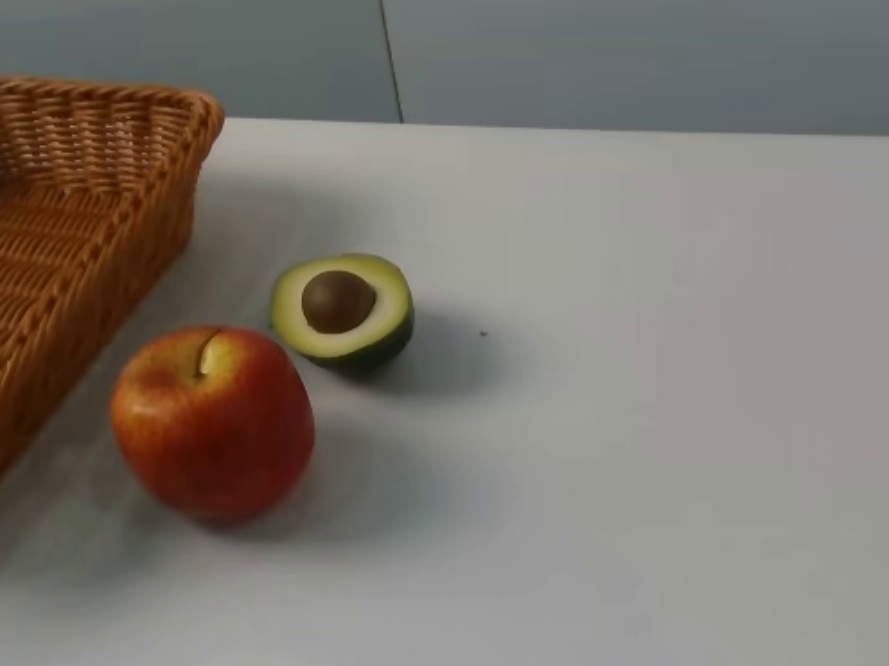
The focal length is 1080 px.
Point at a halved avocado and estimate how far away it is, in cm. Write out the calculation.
Location: (340, 309)
Opposite edges: (272, 315), (413, 315)
Apparent span = 413 - 272 = 141 px
True span: about 7.0 cm
Distance from the camera = focal length * true span / apparent span = 1080 * 7.0 / 141 = 53.6 cm
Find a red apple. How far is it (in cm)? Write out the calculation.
Location: (212, 420)
Opposite edges: (171, 334), (260, 512)
Apparent span = sqrt((260 - 171)^2 + (512 - 334)^2) = 199 px
True span: about 8.3 cm
Distance from the camera = focal length * true span / apparent span = 1080 * 8.3 / 199 = 45.0 cm
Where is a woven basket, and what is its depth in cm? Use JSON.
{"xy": [81, 169], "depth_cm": 63.1}
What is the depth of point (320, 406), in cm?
51.9
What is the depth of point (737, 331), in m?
0.532
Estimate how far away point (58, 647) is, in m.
0.441
